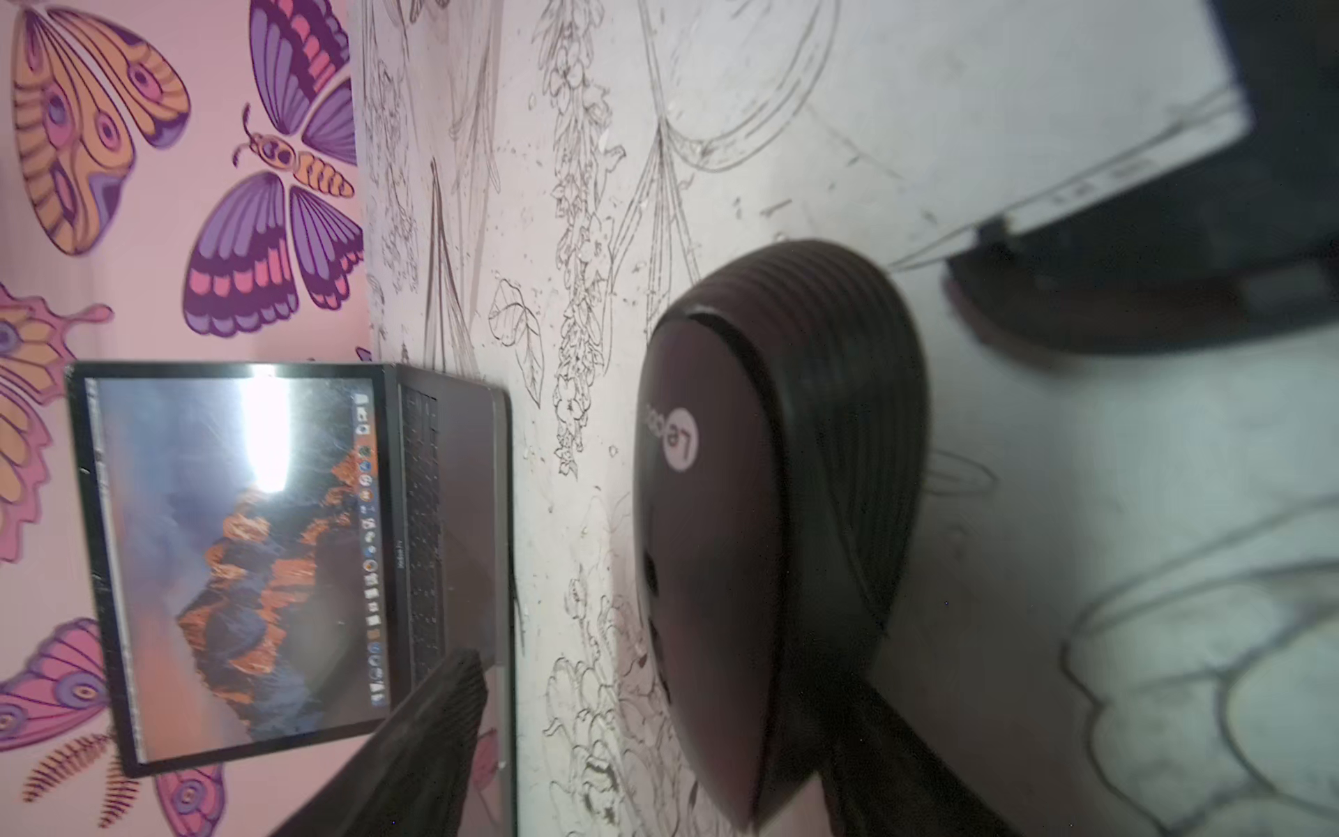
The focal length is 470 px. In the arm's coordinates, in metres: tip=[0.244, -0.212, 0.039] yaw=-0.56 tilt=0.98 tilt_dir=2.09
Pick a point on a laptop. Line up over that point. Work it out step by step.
Laptop: at (295, 495)
Where the gripper would land: (751, 625)
Offset right in the image ≈ -0.380 m
Offset up in the image ≈ -0.029 m (measured in the arm's xy plane; from this camera angle, the point appears above the landing spot)
Image right, in the arm's axes = (cos(yaw), sin(yaw)) = (cos(-0.56), sin(-0.56)) = (0.847, -0.531)
Image up, in the arm's axes = (-sin(yaw), cos(yaw)) = (0.531, 0.847)
Move = offset right * image right + offset up * image up = -0.380 * (0.847, -0.531) + (-0.029) * (0.531, 0.847) = (-0.337, 0.177) m
Target = tip + move = (0.244, -0.212) + (-0.337, 0.177) = (-0.093, -0.035) m
Distance to move = sqrt((-0.337)^2 + 0.177^2) = 0.381 m
Lined up already (within 0.02 m)? 0.381 >= 0.02, so no
